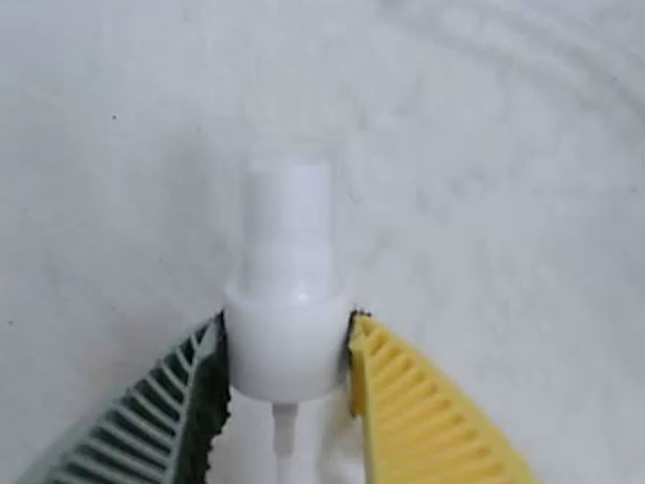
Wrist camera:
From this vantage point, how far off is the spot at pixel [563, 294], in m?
The camera is 0.165 m from the spot at pixel [563, 294].

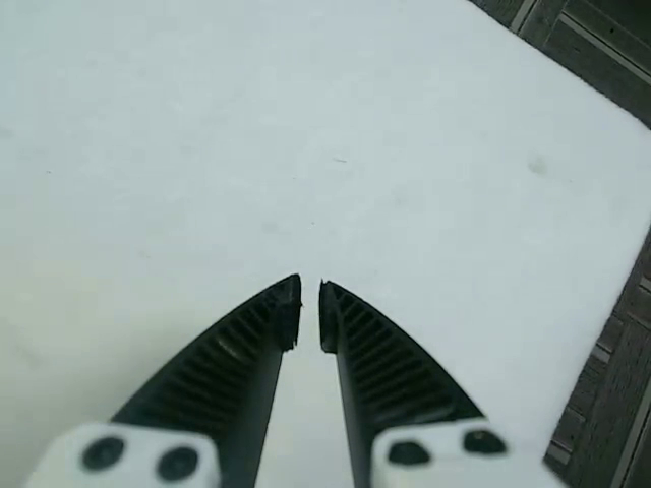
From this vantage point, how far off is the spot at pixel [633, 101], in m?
The camera is 1.284 m from the spot at pixel [633, 101].

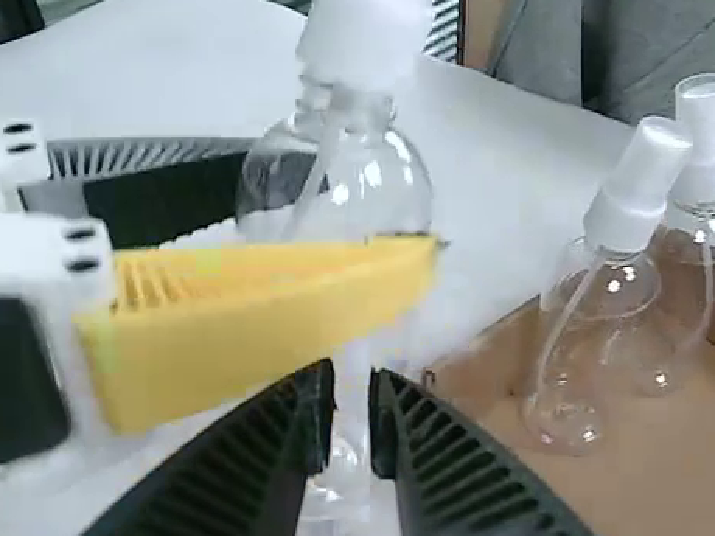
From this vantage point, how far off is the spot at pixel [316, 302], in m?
The camera is 0.122 m from the spot at pixel [316, 302].

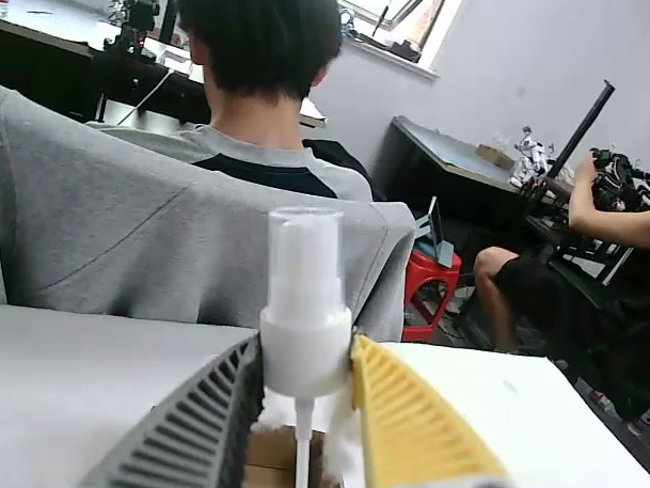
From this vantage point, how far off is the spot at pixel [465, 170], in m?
The camera is 2.195 m from the spot at pixel [465, 170].

